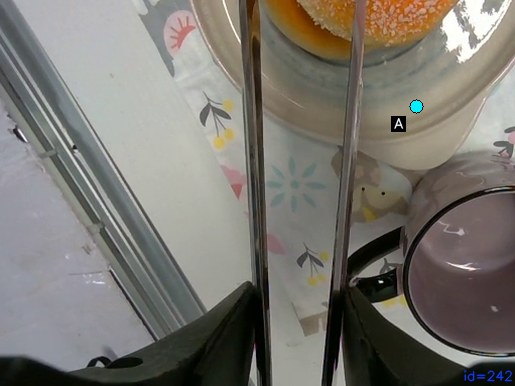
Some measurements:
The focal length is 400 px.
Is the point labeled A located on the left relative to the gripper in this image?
No

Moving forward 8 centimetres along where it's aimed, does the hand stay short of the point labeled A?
Yes

